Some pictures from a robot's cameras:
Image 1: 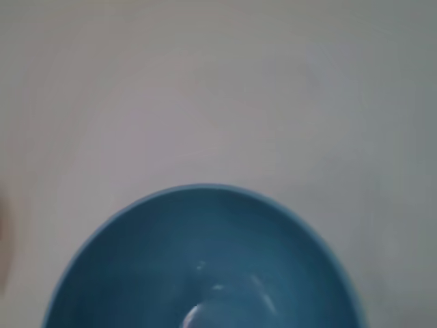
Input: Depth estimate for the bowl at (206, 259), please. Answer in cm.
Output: 24.6 cm
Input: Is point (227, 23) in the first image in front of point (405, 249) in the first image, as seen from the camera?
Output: no
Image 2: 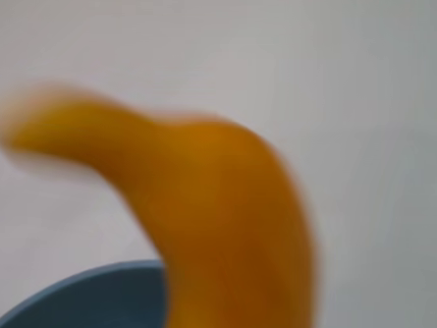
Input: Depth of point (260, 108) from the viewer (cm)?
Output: 42.4 cm
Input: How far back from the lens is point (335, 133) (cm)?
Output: 38.4 cm
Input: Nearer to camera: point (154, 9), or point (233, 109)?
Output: point (233, 109)
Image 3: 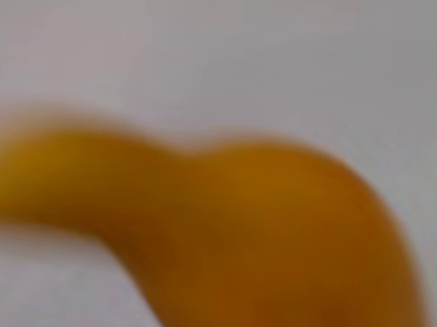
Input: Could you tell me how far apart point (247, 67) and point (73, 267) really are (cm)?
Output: 10.9 cm
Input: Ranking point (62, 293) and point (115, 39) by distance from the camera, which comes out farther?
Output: point (115, 39)
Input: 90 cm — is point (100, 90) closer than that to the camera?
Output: yes
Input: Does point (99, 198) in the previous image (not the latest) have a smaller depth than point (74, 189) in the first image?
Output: no
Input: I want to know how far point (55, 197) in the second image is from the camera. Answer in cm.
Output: 42.8 cm
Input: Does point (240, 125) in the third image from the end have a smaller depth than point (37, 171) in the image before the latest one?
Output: yes
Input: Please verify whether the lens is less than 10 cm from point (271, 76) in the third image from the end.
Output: no
